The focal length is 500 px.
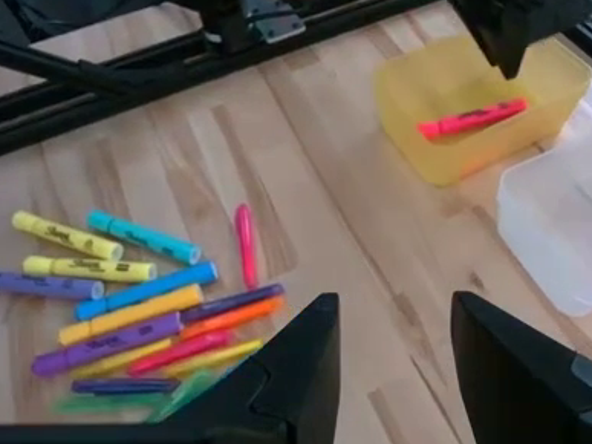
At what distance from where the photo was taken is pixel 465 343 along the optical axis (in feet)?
0.331

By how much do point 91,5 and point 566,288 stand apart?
2236 mm

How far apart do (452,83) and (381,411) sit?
36.2cm

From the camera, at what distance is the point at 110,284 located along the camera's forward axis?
467 mm

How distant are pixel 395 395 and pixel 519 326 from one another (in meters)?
0.312

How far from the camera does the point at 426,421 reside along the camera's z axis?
1.175ft

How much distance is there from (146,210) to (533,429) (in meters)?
0.482

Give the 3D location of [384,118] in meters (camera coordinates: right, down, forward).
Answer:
(0.091, -0.105, 0.506)

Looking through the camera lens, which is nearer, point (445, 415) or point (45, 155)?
point (445, 415)

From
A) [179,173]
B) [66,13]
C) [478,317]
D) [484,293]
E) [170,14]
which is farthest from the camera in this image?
[66,13]

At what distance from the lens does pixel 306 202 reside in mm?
489

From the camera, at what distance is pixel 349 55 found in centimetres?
60.5

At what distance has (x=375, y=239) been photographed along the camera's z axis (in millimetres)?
453

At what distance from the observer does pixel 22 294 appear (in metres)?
0.479

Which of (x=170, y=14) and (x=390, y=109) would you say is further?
(x=170, y=14)

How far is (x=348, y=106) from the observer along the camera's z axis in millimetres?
555

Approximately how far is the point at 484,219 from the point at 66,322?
38.2 cm

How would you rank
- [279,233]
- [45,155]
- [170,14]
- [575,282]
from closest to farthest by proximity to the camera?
[575,282] → [279,233] → [45,155] → [170,14]

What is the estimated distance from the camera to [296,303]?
16.93 inches

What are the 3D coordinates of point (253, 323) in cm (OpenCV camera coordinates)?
(-3.5, 8.5, 42.6)

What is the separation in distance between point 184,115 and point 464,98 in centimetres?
31.3

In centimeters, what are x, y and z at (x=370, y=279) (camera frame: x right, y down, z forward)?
(6.6, 5.0, 43.1)
